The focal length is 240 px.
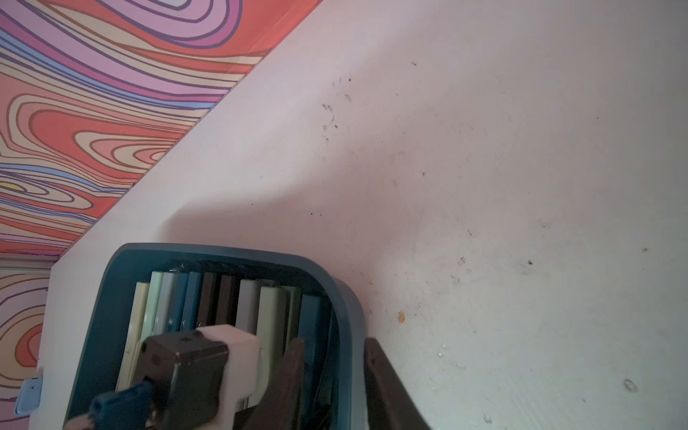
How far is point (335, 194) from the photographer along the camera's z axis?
0.250 metres

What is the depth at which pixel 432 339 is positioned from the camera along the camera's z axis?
182 mm

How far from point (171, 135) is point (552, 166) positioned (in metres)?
0.548

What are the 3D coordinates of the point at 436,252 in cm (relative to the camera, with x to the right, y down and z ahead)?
(8.2, 2.8, 19.3)

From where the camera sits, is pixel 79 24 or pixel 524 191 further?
pixel 79 24

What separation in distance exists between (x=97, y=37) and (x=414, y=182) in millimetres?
430

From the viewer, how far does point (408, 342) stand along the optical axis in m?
0.189

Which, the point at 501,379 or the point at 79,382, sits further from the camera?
the point at 79,382

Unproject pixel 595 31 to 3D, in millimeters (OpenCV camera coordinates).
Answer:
(194, -126, 177)

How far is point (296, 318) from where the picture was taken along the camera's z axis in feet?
0.728

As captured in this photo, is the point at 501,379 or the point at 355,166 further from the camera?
the point at 355,166

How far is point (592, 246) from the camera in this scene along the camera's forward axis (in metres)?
0.152

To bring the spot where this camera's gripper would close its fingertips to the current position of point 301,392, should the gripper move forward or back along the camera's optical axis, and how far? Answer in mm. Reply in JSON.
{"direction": "back", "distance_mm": 28}

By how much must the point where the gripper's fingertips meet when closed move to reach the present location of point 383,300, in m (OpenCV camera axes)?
(0.041, 0.017, 0.109)

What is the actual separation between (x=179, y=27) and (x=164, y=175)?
0.724 feet

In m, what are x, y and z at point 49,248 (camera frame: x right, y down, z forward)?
(-0.705, 0.077, 0.594)

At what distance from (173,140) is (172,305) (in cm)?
31.2

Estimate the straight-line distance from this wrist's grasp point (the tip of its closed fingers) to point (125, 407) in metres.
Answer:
0.107

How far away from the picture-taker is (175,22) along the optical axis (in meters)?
0.321

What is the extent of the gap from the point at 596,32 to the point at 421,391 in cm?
27.9

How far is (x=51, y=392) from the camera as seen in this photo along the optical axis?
1.461 ft

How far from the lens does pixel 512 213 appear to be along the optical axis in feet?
0.576

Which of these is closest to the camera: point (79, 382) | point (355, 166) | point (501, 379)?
point (501, 379)

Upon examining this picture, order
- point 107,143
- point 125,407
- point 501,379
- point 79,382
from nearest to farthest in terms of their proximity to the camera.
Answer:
point 125,407 < point 501,379 < point 79,382 < point 107,143

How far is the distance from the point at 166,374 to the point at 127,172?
0.524m

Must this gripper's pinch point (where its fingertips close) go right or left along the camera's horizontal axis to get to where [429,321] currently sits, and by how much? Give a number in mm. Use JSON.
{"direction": "right", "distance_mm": 73}

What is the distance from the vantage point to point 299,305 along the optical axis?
22.4cm
